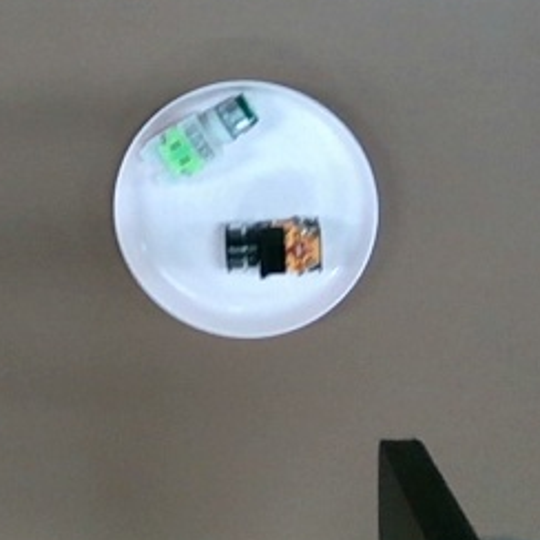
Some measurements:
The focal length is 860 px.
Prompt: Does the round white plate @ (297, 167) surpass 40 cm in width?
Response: No

